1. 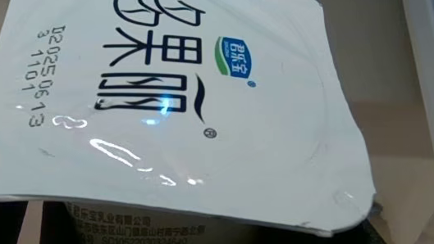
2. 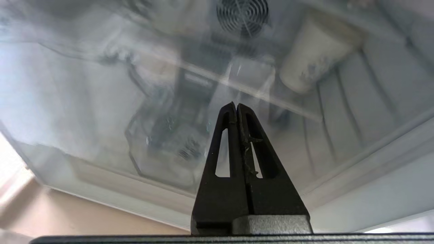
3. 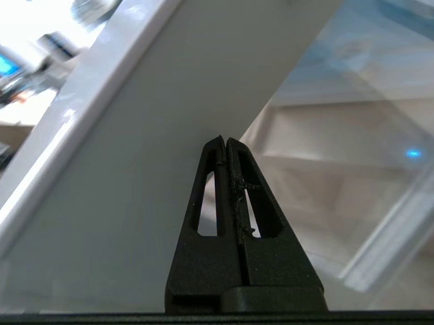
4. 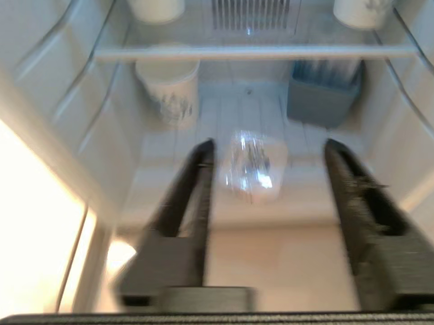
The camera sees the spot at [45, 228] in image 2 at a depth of 29.3 cm.
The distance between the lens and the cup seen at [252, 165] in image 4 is 30.2 cm.
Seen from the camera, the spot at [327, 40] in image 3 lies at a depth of 58.0 cm.
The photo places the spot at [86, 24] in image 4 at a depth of 25.6 cm.
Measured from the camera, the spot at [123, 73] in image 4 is 32.6 cm away.
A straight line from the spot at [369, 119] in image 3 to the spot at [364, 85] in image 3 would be 6.1 cm long.
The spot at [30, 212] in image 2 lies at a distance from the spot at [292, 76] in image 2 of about 40.2 cm.
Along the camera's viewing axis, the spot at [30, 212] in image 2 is 29.8 cm out.
